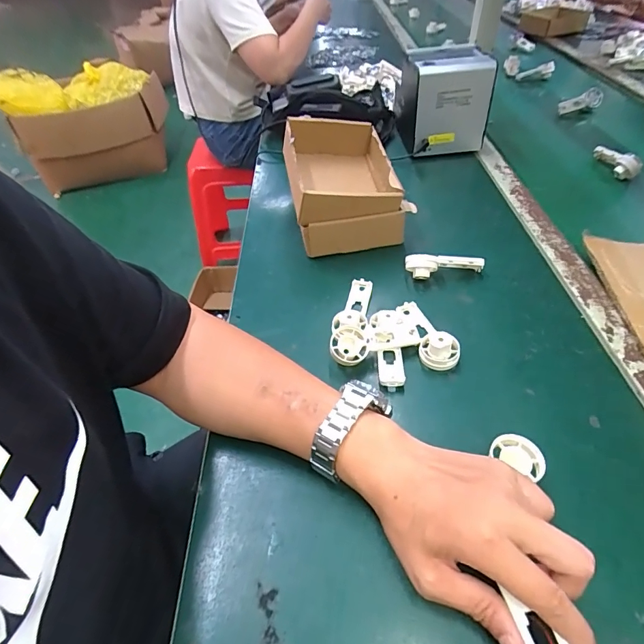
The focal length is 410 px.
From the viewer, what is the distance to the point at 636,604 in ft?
0.908

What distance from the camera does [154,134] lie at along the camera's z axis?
2.059m

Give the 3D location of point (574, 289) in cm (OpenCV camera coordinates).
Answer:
(29.9, -3.9, 48.0)

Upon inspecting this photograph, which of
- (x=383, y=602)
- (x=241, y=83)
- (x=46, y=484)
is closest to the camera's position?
(x=46, y=484)

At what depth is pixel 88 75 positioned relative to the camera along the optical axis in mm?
1917

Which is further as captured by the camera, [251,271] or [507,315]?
[251,271]

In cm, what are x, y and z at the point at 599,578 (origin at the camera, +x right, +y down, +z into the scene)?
(19.1, 17.6, 28.7)

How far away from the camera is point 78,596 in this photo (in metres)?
0.271

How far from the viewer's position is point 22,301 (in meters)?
0.251

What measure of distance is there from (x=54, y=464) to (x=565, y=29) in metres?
1.841

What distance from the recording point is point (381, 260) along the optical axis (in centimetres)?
54.3

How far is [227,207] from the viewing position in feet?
5.841

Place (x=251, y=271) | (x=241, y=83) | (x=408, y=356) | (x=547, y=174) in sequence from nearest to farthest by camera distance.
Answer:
(x=408, y=356), (x=251, y=271), (x=547, y=174), (x=241, y=83)

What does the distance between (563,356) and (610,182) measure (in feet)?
1.483

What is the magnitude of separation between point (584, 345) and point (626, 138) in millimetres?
710

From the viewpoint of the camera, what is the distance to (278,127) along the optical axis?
78.2cm

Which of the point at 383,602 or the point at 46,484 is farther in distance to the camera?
the point at 383,602

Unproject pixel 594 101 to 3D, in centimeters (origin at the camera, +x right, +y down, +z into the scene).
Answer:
(60.4, -48.8, 88.2)

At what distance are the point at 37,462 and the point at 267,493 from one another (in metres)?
0.170

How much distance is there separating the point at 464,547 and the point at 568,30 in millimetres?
1737

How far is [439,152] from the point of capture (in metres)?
0.719

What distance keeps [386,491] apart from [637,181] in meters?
0.674

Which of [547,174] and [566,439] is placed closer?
[566,439]
